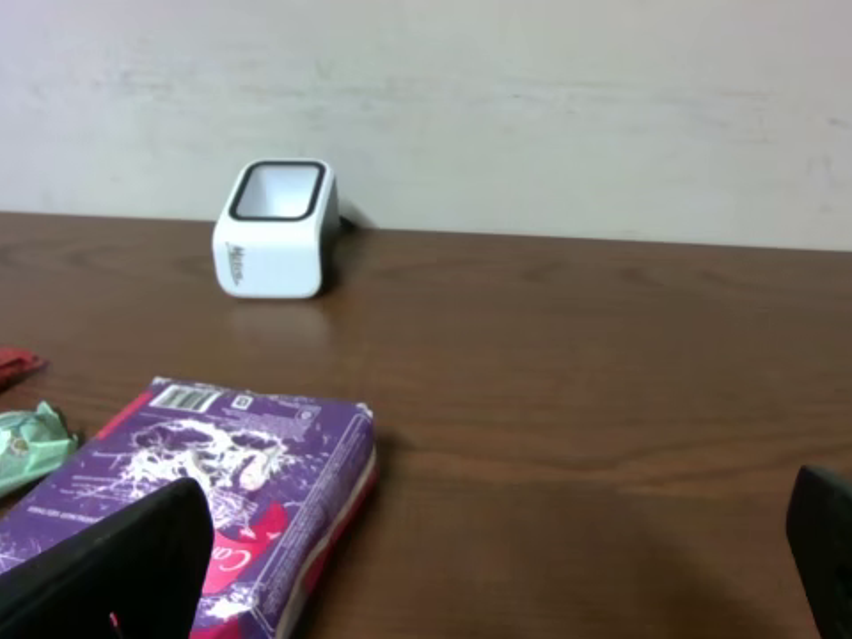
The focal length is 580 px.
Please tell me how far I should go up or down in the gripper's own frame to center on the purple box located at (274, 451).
Down by 8.8 centimetres
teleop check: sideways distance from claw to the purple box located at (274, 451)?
Left by 9.5 centimetres
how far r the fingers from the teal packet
Roughly 31.7 centimetres
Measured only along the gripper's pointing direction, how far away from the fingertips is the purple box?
Roughly 13.3 centimetres
